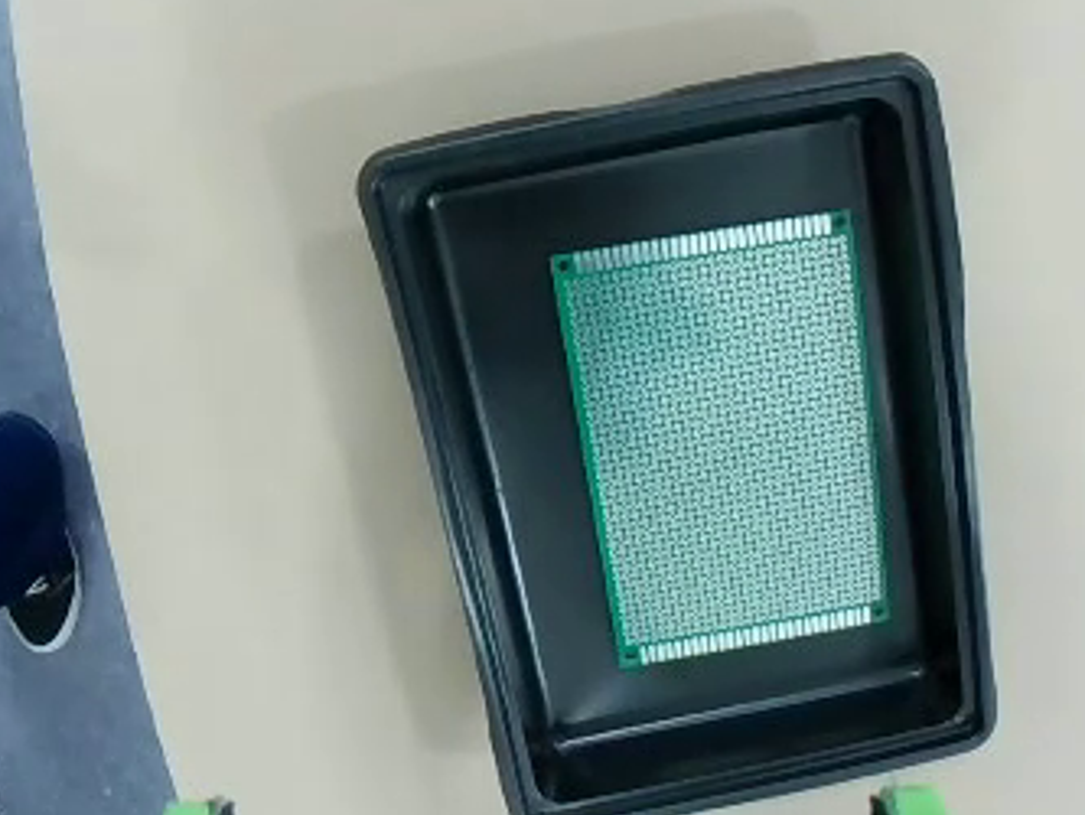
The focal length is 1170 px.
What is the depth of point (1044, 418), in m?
0.32
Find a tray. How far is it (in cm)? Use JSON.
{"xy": [444, 477], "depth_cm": 28.1}
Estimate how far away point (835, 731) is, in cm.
32.1
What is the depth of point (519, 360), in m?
0.30
